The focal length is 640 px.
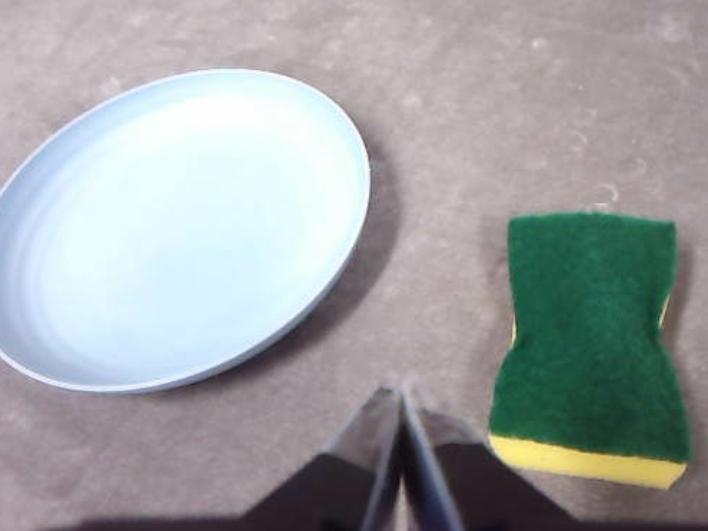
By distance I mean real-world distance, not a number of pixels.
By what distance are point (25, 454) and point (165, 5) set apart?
323 mm

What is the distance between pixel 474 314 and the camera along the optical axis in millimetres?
287

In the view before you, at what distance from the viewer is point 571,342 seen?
0.23m

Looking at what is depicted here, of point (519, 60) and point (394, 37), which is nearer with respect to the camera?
point (519, 60)

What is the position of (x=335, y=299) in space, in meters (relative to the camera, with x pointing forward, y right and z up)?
(0.306, -0.009, -0.016)

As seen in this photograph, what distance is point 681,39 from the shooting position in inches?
14.01

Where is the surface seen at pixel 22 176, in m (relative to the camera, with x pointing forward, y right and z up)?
(0.354, -0.173, 0.046)

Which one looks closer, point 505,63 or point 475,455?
point 475,455

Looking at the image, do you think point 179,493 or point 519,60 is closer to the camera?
point 179,493

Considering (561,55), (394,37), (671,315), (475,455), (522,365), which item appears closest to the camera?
(475,455)

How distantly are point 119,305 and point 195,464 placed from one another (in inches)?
3.56

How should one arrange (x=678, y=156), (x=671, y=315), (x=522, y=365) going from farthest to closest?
(x=678, y=156)
(x=671, y=315)
(x=522, y=365)

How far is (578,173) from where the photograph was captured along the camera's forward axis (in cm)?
31.8

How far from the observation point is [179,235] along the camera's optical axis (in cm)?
33.8

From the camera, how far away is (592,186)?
311mm

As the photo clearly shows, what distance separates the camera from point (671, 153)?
313 mm

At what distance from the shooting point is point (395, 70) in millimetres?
388

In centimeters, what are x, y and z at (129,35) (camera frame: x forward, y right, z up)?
(46.0, -15.4, 15.9)

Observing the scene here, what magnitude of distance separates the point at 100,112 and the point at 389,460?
33.0cm

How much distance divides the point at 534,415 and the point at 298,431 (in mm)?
101

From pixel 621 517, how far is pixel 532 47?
0.870 feet

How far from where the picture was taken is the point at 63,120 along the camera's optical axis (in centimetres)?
41.9

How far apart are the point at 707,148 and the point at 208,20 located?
0.33 metres
